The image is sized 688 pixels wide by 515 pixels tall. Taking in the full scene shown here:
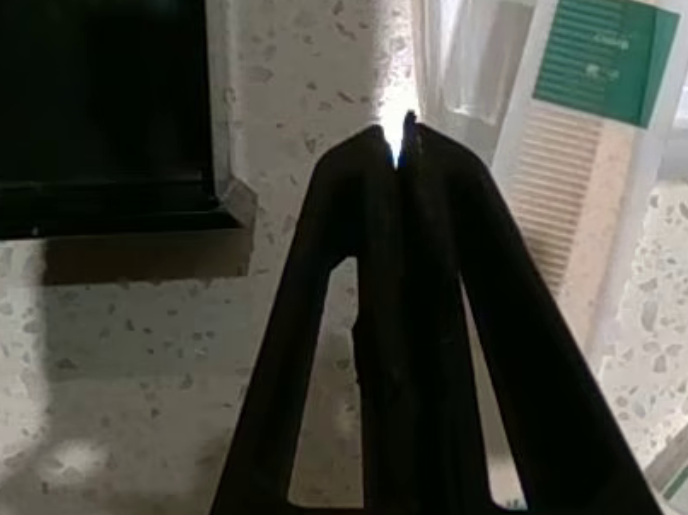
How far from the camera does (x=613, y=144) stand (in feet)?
0.865

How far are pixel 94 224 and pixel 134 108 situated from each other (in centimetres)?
2.9

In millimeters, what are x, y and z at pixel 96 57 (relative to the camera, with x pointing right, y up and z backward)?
(-58, 47, -253)

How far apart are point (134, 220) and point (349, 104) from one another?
5.9 centimetres

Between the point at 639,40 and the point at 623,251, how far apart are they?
0.050m

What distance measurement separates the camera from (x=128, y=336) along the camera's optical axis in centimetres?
27.1

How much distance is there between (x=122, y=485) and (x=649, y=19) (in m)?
0.170

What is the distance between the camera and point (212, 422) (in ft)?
0.902

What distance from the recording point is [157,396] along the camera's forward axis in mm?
272

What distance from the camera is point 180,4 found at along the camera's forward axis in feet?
0.823

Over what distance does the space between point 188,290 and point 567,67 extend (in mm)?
105

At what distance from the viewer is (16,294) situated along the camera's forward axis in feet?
0.883

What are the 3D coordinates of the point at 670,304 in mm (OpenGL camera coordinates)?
(79, -11, -272)

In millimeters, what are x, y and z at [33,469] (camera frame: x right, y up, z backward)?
(-78, -53, -274)

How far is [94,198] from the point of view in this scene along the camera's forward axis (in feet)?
0.843

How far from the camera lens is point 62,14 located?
252mm

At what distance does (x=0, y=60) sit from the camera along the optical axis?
0.834 feet
